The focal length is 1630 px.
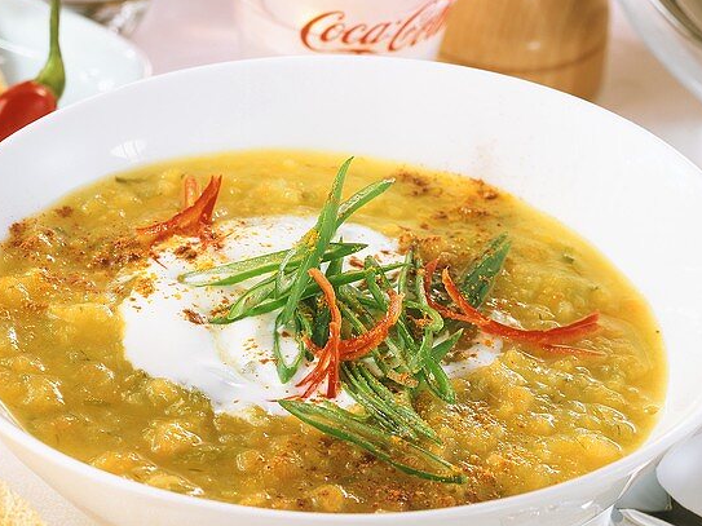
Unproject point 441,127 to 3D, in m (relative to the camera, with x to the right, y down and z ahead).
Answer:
(0.13, -0.20, 2.36)

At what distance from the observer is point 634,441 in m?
1.92

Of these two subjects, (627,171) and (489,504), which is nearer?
(489,504)

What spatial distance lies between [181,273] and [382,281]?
26cm

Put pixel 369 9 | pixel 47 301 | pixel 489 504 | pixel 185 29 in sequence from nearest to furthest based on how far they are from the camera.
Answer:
1. pixel 489 504
2. pixel 47 301
3. pixel 369 9
4. pixel 185 29

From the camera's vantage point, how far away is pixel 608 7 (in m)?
3.14

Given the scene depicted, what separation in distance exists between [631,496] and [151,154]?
818 mm

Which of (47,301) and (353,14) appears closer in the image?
(47,301)

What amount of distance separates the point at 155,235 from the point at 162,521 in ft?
1.77

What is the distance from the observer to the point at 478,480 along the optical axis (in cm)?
183

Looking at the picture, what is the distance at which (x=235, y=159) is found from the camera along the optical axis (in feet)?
7.71

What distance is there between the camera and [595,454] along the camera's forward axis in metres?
1.86

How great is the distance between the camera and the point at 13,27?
3.03 m

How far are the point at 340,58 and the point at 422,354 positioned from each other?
1.96ft

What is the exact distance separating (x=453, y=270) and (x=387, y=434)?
35 centimetres

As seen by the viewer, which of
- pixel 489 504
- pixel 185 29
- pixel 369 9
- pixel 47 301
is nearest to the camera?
pixel 489 504

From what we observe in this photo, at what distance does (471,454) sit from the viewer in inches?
73.3

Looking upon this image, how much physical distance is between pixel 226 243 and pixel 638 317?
1.80ft

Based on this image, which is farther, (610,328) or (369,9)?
(369,9)

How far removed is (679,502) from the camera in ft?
6.86

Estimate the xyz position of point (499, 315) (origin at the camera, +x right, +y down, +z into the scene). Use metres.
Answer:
(0.19, 0.07, 2.07)

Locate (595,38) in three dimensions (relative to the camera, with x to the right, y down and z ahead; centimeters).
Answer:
(47, -43, 312)

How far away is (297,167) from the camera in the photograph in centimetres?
234
